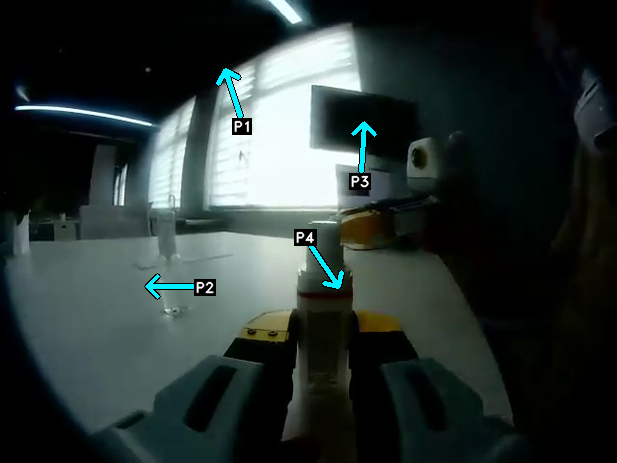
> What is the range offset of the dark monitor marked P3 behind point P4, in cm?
It's 83 centimetres deeper.
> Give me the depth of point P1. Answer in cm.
Point P1 sits about 202 centimetres away.
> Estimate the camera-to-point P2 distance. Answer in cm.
24 centimetres.
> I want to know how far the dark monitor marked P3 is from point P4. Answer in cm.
Around 102 centimetres, point to point.
